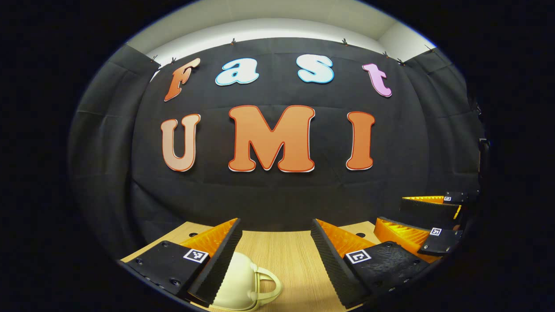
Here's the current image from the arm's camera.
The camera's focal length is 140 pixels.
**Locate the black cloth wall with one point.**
(278,196)

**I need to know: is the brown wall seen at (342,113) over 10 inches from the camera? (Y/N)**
Not found

